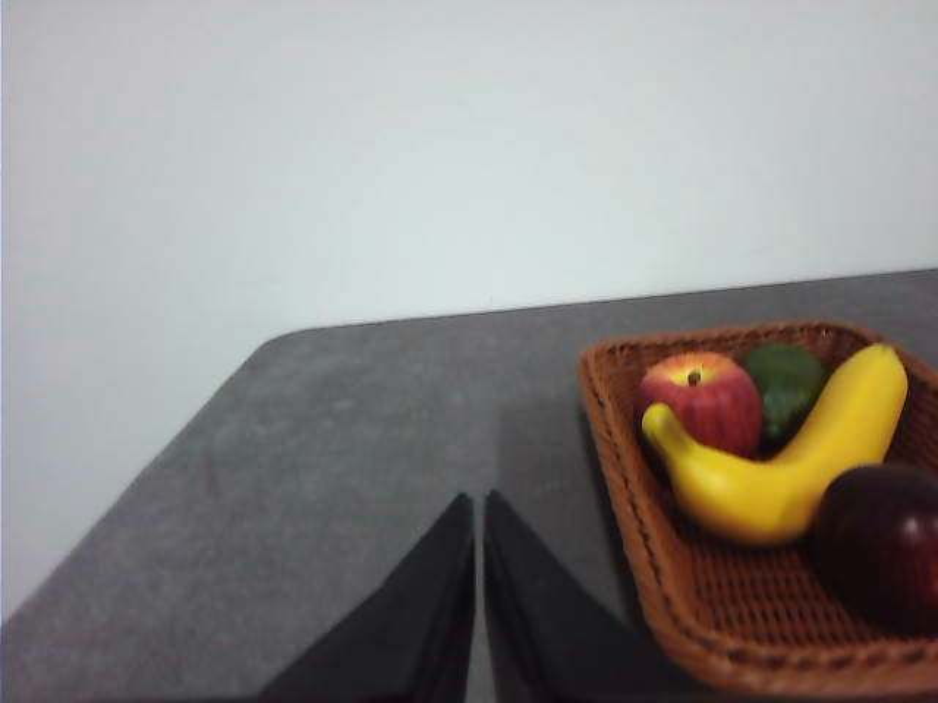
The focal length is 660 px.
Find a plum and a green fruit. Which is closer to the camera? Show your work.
Plum: pixel (884, 545), depth ≈ 25.8 cm
Green fruit: pixel (786, 382), depth ≈ 38.9 cm
Compare the depths: 25.8 < 38.9
Answer: plum
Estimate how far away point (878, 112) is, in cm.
67.1
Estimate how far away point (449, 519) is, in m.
0.111
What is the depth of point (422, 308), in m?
0.742
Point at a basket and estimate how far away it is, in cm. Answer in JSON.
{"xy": [689, 621], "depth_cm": 22.7}
